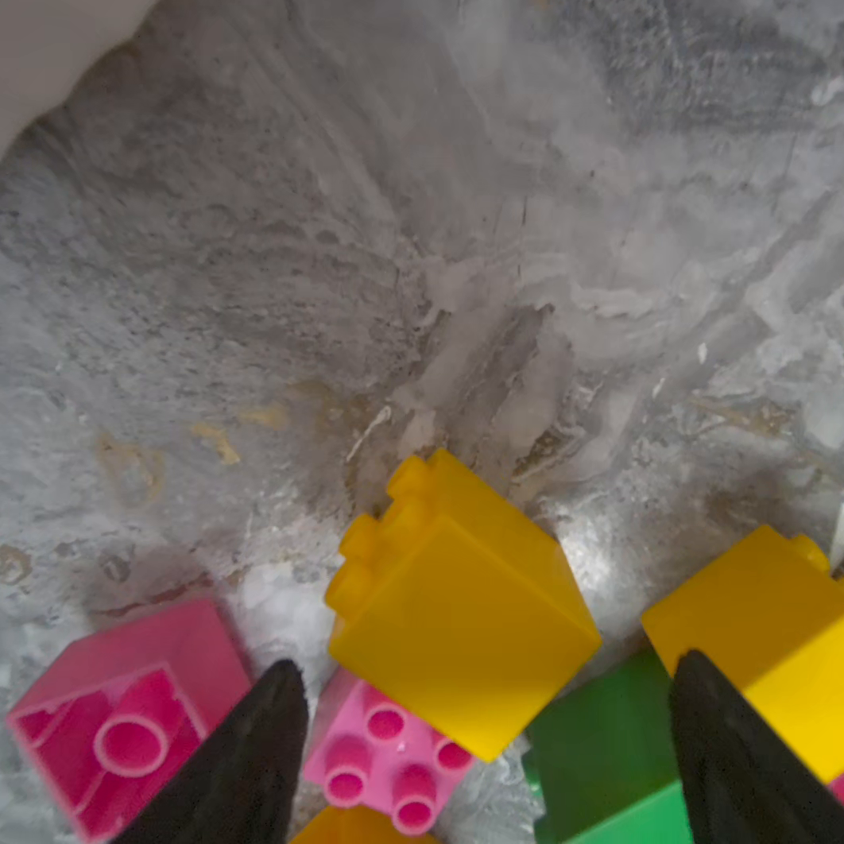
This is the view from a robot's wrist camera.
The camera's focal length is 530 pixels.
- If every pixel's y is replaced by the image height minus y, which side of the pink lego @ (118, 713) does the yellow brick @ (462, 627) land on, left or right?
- Right.
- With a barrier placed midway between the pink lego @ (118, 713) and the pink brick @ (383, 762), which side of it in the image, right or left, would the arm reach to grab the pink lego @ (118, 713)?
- Left.
